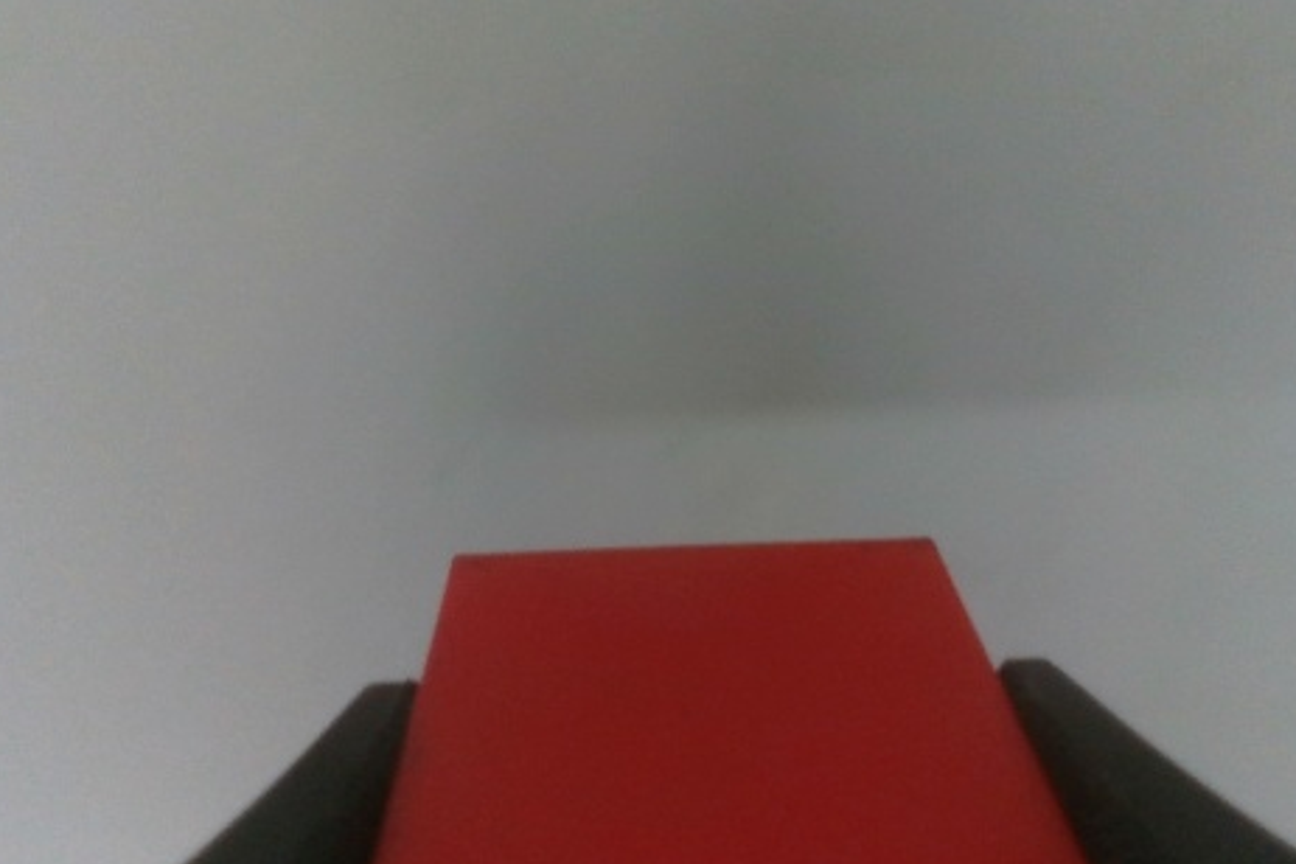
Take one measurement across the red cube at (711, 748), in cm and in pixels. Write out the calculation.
Physical size ≈ 5.1 cm
Edge pixels: (405, 748), (1030, 748)
Size in pixels = 1030 − 405 = 625 px
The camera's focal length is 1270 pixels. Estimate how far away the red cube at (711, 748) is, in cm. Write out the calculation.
Distance = focal length × physical size ÷ size in pixels = 1270 × 5.1 ÷ 625 = 10.4 cm
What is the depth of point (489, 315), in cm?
17.1
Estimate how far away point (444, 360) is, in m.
0.173
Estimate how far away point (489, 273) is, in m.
0.169
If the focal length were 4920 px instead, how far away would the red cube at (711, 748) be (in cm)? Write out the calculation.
Distance = focal length × physical size ÷ size in pixels = 4920 × 5.1 ÷ 625 = 40.1 cm
